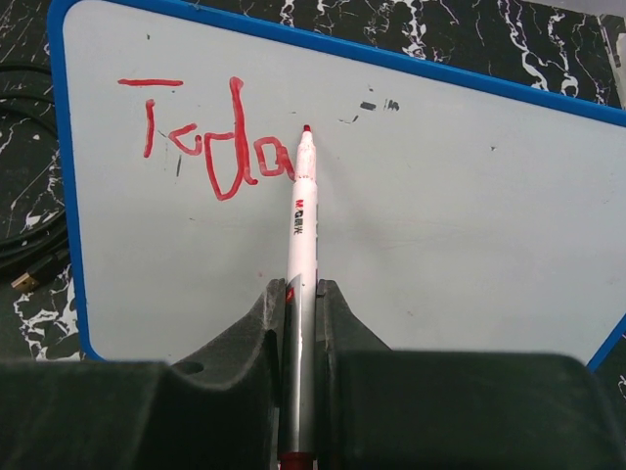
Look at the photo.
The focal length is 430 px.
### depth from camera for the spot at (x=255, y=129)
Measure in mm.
About 184 mm

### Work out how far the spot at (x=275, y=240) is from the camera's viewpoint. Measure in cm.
About 21.0 cm

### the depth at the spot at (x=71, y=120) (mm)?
About 186 mm

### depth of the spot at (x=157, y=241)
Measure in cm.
About 21.4 cm

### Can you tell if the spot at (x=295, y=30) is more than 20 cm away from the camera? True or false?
False

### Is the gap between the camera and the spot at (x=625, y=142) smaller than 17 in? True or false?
True

